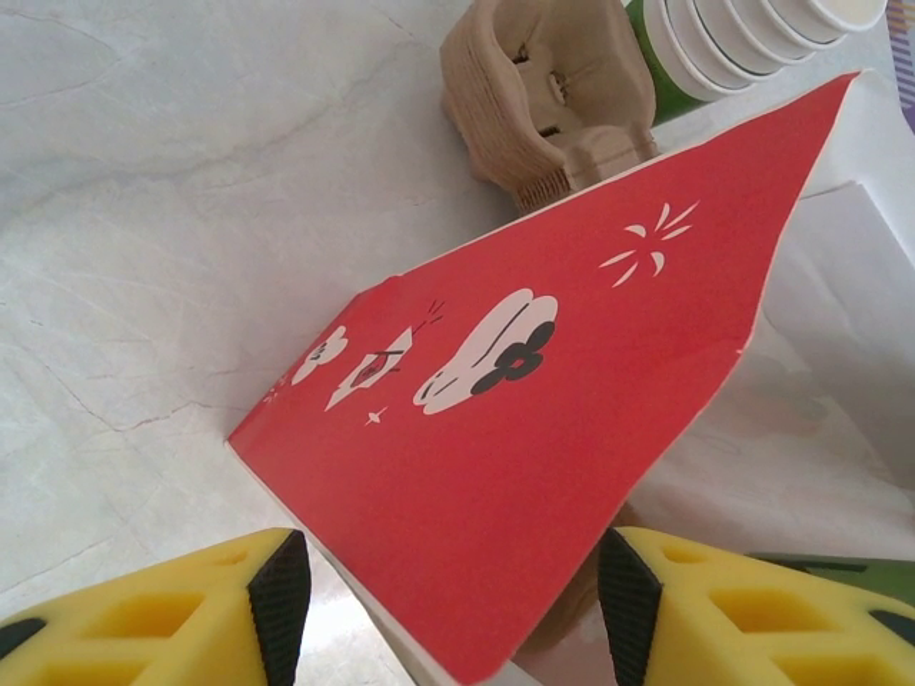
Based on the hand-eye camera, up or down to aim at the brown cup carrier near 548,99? up
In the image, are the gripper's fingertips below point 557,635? no
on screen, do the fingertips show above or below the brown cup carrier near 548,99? below
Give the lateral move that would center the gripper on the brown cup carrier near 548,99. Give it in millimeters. right by 60mm
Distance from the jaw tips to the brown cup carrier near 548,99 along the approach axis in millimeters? 300mm
